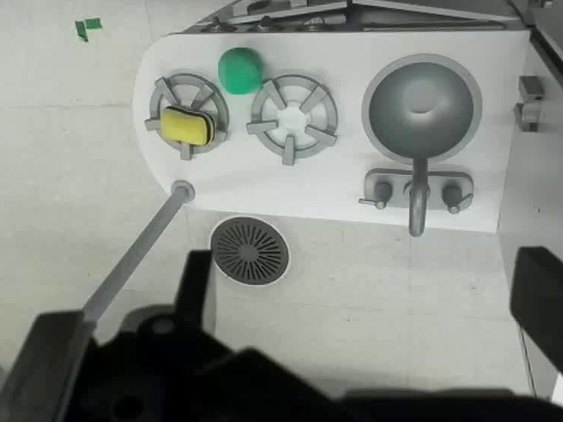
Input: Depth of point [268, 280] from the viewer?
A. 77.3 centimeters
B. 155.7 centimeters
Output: B
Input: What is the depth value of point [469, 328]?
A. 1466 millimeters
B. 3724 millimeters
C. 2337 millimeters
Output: A
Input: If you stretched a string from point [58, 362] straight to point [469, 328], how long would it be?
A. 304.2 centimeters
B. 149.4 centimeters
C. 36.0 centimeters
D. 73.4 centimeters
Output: B
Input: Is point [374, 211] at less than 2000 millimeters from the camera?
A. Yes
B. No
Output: A
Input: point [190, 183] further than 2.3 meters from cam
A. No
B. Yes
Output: A
